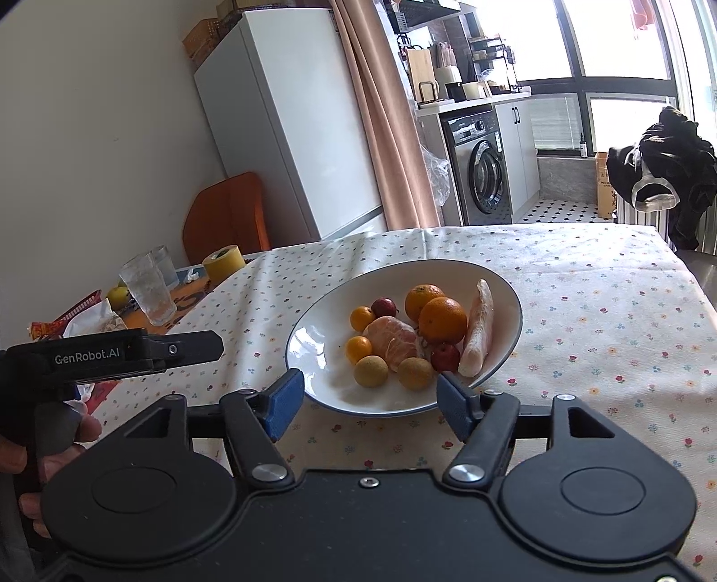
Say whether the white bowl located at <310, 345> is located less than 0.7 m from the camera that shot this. Yes
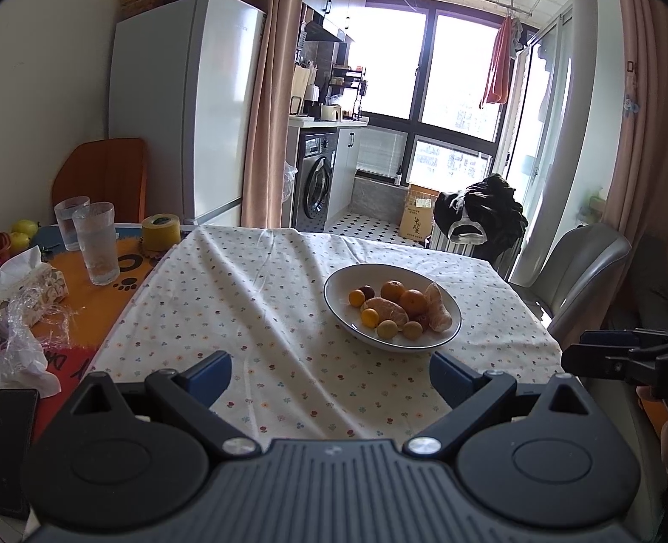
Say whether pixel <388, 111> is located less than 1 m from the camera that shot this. No
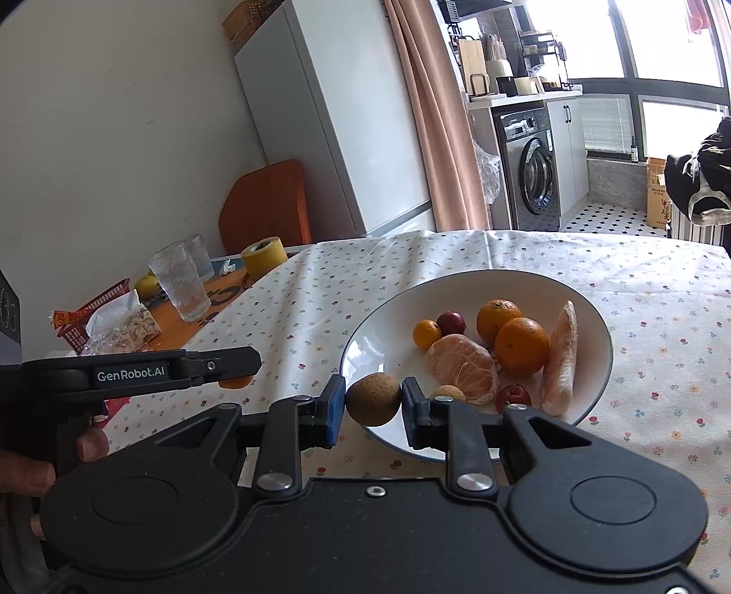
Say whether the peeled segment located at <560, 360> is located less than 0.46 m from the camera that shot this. Yes
